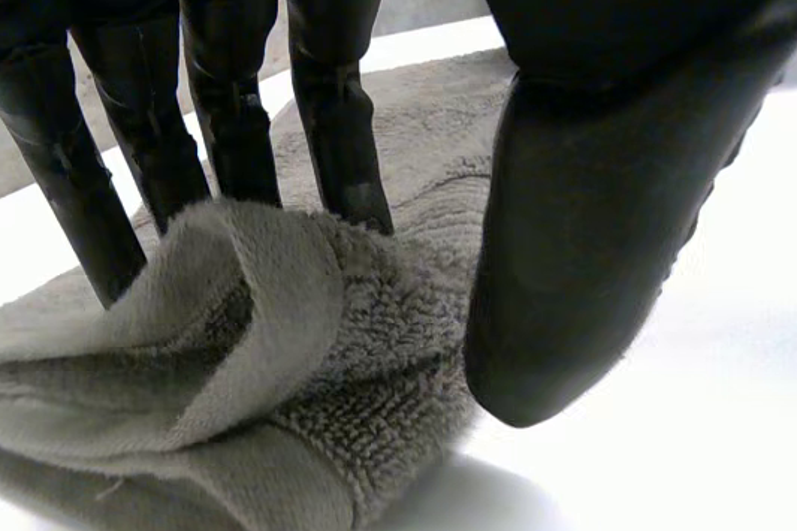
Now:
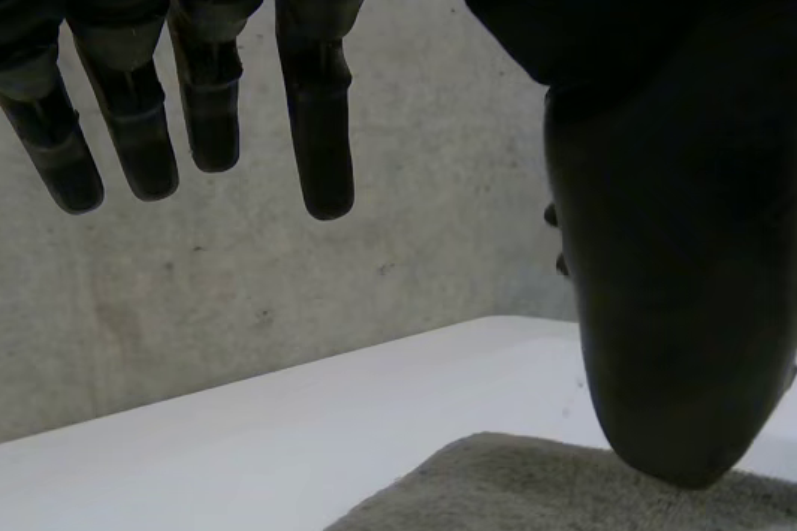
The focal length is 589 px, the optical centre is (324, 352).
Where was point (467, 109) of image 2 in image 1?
out of view
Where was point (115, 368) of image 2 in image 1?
out of view
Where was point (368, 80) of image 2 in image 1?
out of view
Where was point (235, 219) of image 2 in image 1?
out of view
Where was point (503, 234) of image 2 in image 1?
out of view
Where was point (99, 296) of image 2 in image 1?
out of view
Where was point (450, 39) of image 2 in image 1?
out of view
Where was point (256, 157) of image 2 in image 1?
out of view
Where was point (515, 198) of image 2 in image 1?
out of view
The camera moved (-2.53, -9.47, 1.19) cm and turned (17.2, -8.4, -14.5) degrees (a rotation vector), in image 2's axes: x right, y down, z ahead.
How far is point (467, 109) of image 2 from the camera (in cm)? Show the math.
Match in image 1: out of view, so can't triangulate
Depth by eye ~ 89.6 cm
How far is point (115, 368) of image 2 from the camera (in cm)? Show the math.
Match in image 1: out of view, so can't triangulate
Depth by eye ~ 64.8 cm
